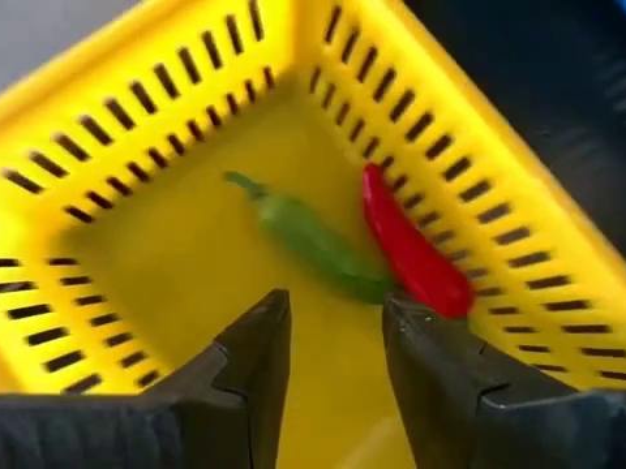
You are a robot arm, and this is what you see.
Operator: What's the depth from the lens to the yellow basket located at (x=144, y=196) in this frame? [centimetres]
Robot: ~13.7 cm
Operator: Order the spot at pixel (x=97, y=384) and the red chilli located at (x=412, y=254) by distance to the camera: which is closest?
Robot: the spot at pixel (x=97, y=384)
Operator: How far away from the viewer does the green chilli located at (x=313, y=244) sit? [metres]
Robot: ~0.132 m
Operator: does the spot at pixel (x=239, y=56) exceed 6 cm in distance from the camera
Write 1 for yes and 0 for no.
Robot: 1
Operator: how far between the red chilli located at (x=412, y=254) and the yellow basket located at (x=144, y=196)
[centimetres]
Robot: ~8.8 cm
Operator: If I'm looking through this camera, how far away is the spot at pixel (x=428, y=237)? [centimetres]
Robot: ~13.5 cm
